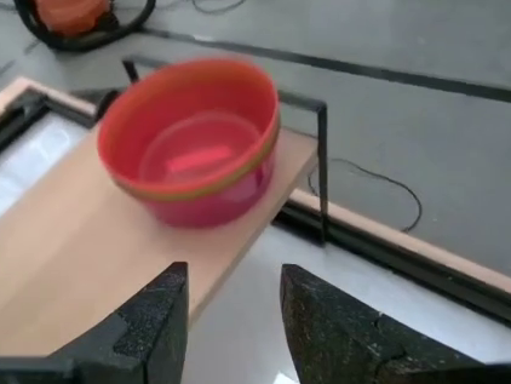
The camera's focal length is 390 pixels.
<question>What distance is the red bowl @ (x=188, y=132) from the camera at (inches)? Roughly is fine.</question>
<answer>about 12 inches</answer>
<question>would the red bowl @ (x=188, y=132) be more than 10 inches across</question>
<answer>nope</answer>
